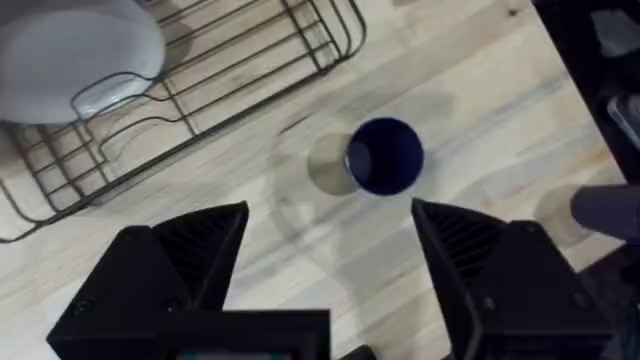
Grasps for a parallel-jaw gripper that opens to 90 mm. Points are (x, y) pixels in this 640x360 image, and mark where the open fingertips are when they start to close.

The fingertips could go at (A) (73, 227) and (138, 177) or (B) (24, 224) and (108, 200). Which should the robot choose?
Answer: B

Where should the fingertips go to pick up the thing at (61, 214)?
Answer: [[61, 198], [70, 230]]

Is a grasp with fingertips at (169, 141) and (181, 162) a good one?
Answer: Yes

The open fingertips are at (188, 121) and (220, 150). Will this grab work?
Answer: Yes

